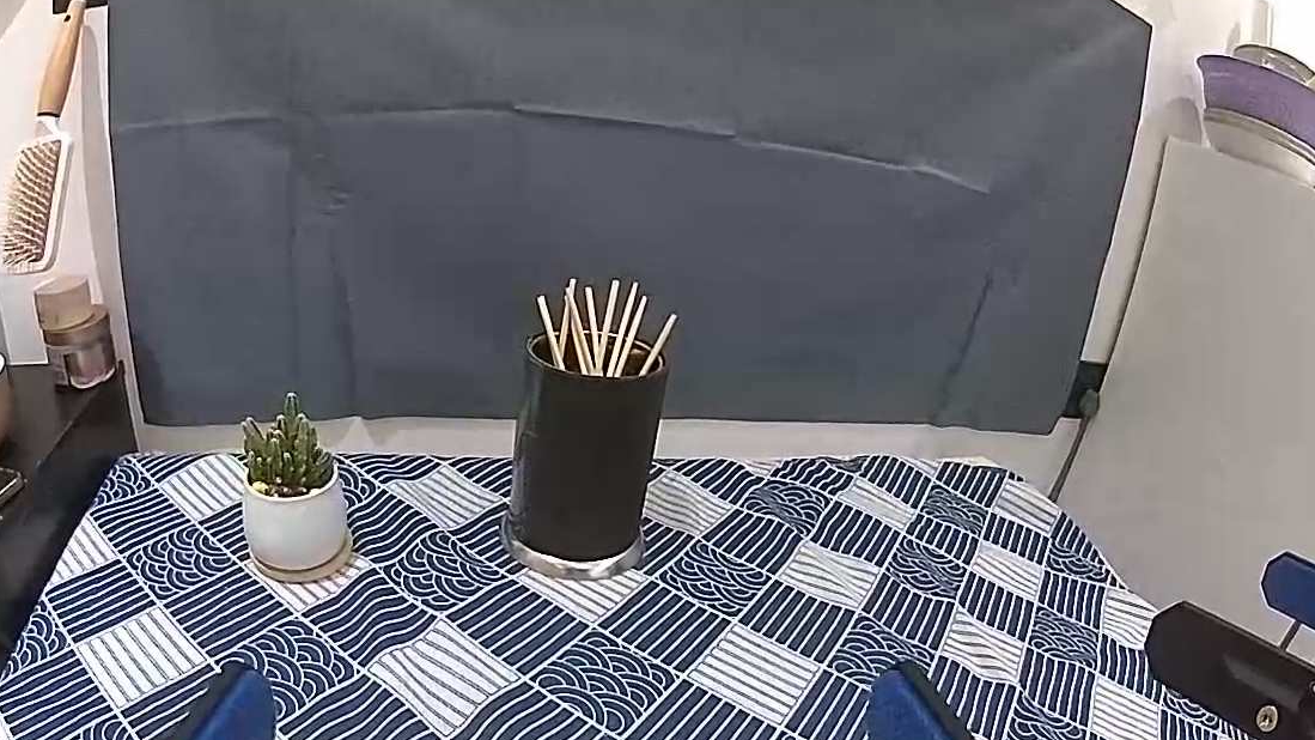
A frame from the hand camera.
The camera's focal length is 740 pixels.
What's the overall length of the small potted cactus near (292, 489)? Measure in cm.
12.2 cm
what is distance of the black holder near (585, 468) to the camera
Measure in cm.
52.3 cm
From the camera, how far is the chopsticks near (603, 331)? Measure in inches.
22.5 in
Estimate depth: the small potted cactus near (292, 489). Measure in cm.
49.9 cm
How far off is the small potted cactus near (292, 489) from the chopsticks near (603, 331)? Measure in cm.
26.4 cm
